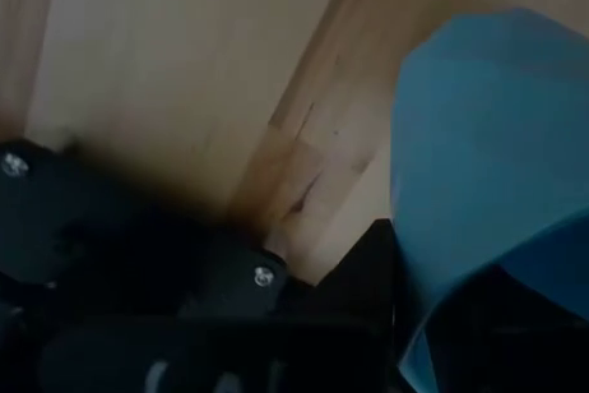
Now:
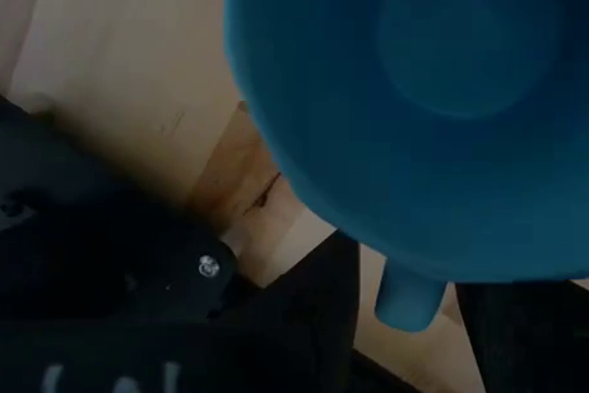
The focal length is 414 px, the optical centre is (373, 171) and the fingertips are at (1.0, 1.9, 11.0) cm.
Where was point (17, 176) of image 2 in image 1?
[62, 215]
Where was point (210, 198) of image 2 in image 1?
[248, 209]
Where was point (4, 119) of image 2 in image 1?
[39, 163]
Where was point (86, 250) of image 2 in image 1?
[142, 276]
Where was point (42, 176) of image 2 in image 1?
[87, 212]
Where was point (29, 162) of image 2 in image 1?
[71, 201]
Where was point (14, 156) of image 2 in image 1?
[55, 197]
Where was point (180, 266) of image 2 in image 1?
[229, 277]
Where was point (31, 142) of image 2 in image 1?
[69, 181]
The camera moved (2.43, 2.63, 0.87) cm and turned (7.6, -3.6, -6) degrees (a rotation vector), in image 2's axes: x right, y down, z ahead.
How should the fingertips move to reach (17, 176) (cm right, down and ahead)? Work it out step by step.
In image 1: (62, 215)
Lens distortion: small
With the camera's turn undone = (62, 215) rotated by (-7.6, 3.6, 6) degrees = (90, 237)
Shift in x = 90 - 17 = 73 px
Pixels from centre = 90 - 373 = -283 px
Depth = (focal length * move right - pixels from centre * move ahead) / shift = (414 * 2.43 - (-283) * 0.87) / 73 = (1006.02 - (-246.21)) / 73 = 1252.23 / 73 = 17.2 cm
Right of the camera ≈ -15.0 cm
Down from the camera ≈ 0.2 cm
From the fingertips = (right, down, depth) - fingertips = (-15.0, 0.2, 17.2) - (1.0, 1.9, 11.0) = (-16.0, -1.7, 6.2) cm
Between the fingers? no
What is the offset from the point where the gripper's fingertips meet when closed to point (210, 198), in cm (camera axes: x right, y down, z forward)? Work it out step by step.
In image 1: (248, 209)
Lens distortion: small
With the camera's turn undone = (248, 209) rotated by (-7.6, 3.6, 6) degrees = (268, 252)
Shift in x = 268 - 210 = 58 px
Pixels from centre = 268 - 373 = -105 px
Depth = (focal length * move right - pixels from centre * move ahead) / shift = (414 * 2.43 - (-105) * 0.87) / 58 = (1006.02 - (-91.35)) / 58 = 1097.37 / 58 = 18.9 cm
Right of the camera = (x - centre x) * depth / focal length = (210 - 373) * 18.9 / 414 = -7.4 cm
Down from the camera = (y - centre y) * depth / focal length = (198 - 171) * 18.9 / 414 = 1.2 cm
From the fingertips = (right, down, depth) - fingertips = (-7.4, 1.2, 18.9) - (1.0, 1.9, 11.0) = (-8.4, -0.7, 7.9) cm
Between the fingers? no
